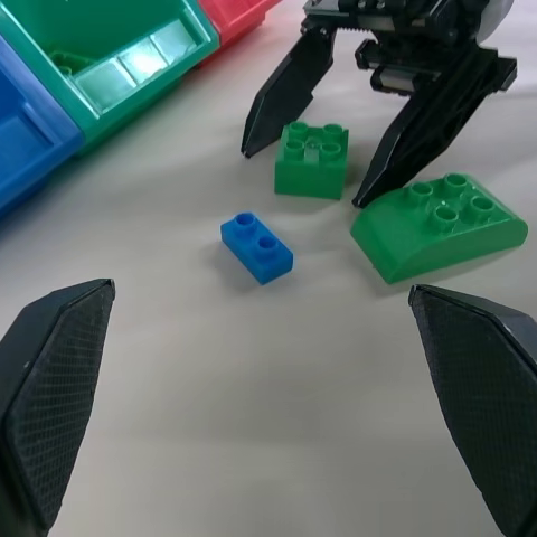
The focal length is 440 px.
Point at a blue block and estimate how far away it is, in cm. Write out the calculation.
Position in the image: (248, 239)
Edge pixels: (229, 221), (282, 274)
Span in pixels = sqrt((282 - 229)**2 + (274 - 221)**2) = 75 px
Physical span ~ 3.1 cm
Depth = focal length * physical span / span in pixels = 440 * 3.1 / 75 = 18.2 cm
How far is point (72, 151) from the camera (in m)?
0.20
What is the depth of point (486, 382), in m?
0.07
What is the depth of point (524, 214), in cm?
18.4
